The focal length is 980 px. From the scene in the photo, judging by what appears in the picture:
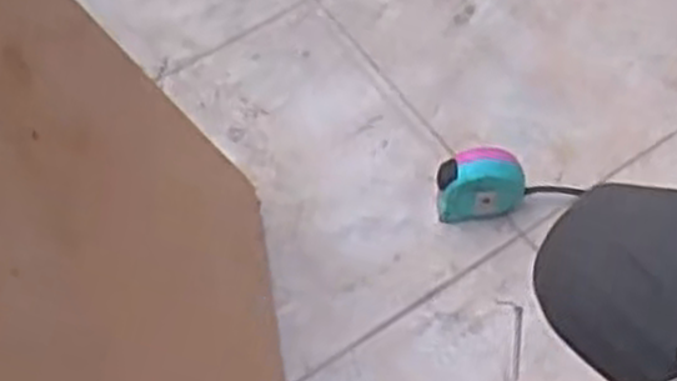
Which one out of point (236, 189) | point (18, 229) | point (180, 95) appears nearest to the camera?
point (18, 229)

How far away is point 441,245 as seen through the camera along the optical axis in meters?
0.928

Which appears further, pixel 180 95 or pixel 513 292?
pixel 180 95

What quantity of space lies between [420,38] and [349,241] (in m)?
0.269

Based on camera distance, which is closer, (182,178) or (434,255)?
(182,178)

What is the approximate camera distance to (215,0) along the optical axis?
116.2 cm

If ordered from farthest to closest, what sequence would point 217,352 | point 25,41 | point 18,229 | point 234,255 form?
point 234,255
point 217,352
point 25,41
point 18,229

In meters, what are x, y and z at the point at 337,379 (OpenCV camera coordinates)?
(0.000, 0.167, 0.880)

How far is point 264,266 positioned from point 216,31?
0.349 m

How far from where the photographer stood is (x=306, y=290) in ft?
3.053

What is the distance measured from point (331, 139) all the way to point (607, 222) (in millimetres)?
467

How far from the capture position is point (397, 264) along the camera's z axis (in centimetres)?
92.4

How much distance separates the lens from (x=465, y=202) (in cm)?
91.2

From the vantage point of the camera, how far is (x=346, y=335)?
902 millimetres

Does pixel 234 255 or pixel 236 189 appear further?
pixel 236 189

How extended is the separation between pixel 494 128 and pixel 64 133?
0.463m

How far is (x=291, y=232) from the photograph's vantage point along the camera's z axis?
962 mm

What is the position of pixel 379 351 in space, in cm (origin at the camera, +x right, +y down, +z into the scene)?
(3.7, 14.5, 88.4)

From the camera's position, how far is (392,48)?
1.082 meters

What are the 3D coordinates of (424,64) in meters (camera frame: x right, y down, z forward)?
(0.093, -0.138, 1.066)

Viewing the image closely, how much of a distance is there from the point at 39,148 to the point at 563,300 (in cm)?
33.8

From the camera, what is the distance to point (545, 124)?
3.228 ft

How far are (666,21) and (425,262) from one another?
392 mm
